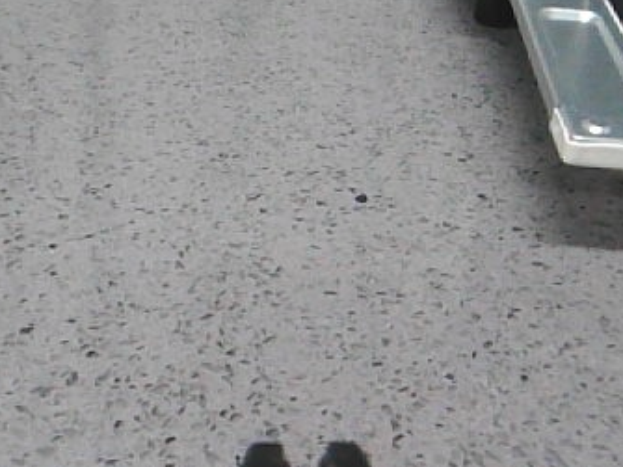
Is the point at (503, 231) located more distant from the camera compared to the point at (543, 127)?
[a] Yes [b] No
b
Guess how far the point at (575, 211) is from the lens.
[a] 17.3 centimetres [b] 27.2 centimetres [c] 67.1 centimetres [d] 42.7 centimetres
b
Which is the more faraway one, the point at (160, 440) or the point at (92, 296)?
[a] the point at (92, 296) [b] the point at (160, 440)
a
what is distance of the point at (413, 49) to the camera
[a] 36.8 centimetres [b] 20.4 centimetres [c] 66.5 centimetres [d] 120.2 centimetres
a
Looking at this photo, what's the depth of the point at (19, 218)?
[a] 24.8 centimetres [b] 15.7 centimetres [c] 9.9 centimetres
a
